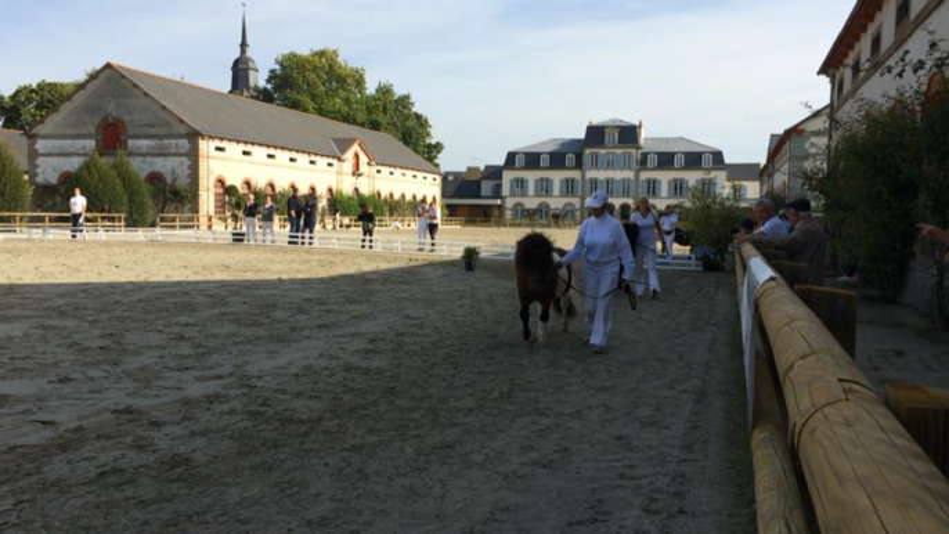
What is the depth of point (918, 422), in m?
1.856
